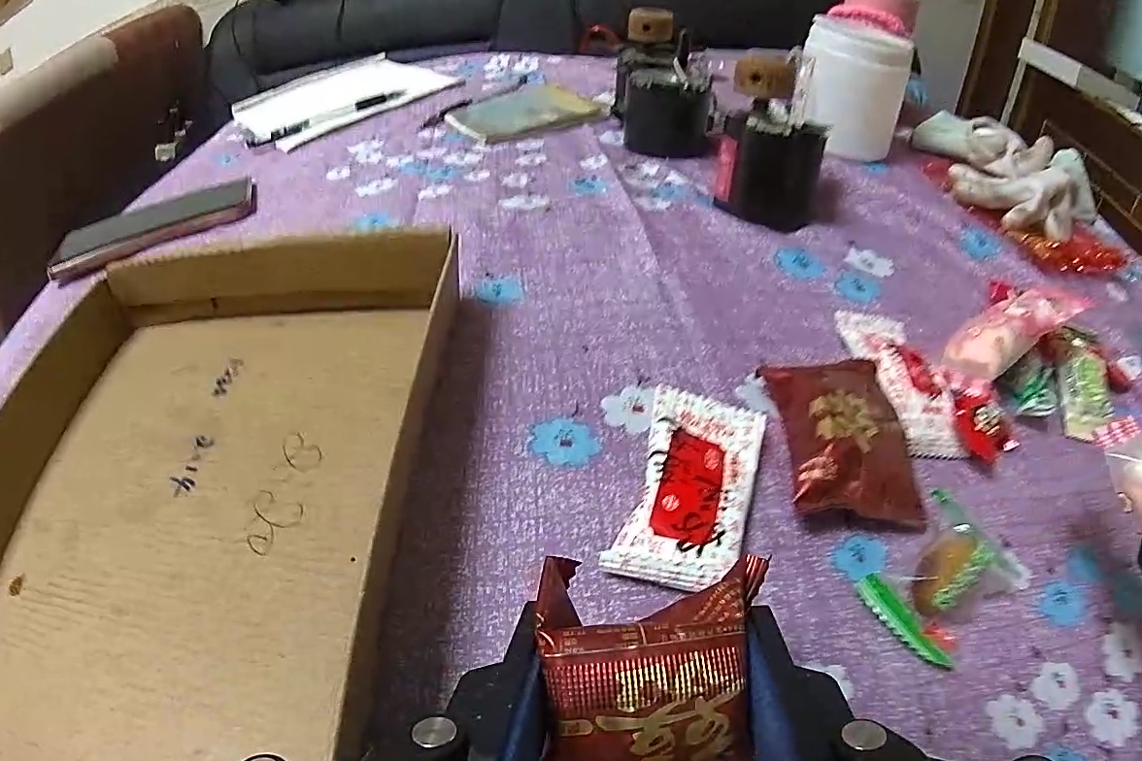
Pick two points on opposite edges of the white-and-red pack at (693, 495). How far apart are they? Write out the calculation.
Real size ≈ 3.2 cm
Edges: (645, 481), (748, 511)
Size in pixels = √((748 - 645)² + (511 - 481)²) = 107 px
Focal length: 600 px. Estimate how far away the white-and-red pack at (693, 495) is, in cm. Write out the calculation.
Distance from the camera = focal length × real size / size in pixels = 600 × 3.2 / 107 = 17.9 cm
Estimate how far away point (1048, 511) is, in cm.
19.8
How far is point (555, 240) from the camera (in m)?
0.276
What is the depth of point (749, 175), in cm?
28.3
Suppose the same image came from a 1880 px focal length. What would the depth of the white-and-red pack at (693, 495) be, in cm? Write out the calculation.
Distance from the camera = focal length × real size / size in pixels = 1880 × 3.2 / 107 = 56.2 cm
